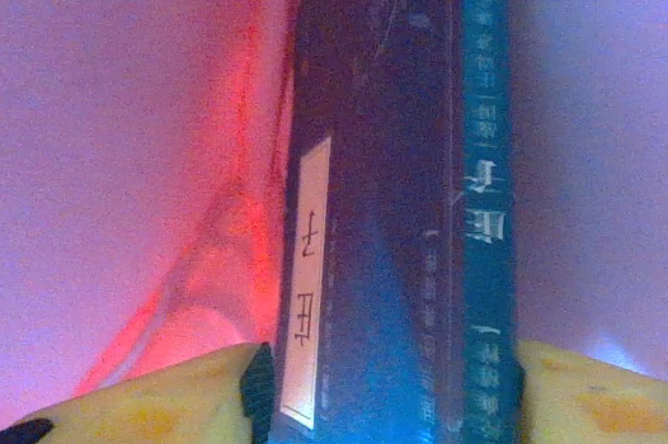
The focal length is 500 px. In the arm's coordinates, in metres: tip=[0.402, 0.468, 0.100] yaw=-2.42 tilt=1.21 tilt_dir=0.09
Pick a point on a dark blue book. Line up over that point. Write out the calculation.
Dark blue book: at (395, 189)
Where the gripper would land: (394, 364)
Offset right in the picture: about -0.006 m
Offset up in the picture: about 0.034 m
Picture right, in the arm's axes = (cos(yaw), sin(yaw)) = (cos(-2.42), sin(-2.42)) = (-0.751, -0.661)
Picture up, in the arm's axes = (-sin(yaw), cos(yaw)) = (0.661, -0.751)
Move = offset right * picture right + offset up * picture up = -0.006 * (-0.751, -0.661) + 0.034 * (0.661, -0.751) = (0.027, -0.022) m
Goal = tip + move = (0.402, 0.468) + (0.027, -0.022) = (0.429, 0.446) m
Distance to move = sqrt(0.027^2 + (-0.022)^2) = 0.035 m
Lined up already (within 0.02 m)? 0.035 >= 0.02, so no
